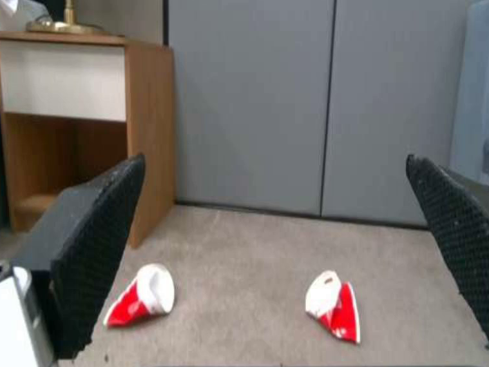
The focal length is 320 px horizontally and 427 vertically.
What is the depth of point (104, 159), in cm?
117.9
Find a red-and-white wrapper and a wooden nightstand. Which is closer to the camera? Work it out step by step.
Red-and-white wrapper: at (331, 299), depth ~ 67.1 cm
Wooden nightstand: at (86, 100), depth ~ 81.5 cm
Depths: 67.1 < 81.5
Closer to the camera: red-and-white wrapper
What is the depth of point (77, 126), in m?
1.173
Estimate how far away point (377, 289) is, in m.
0.781
